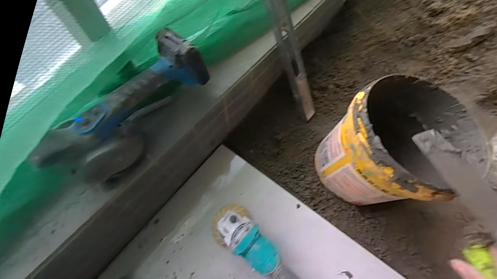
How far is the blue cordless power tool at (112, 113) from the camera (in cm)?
36.2
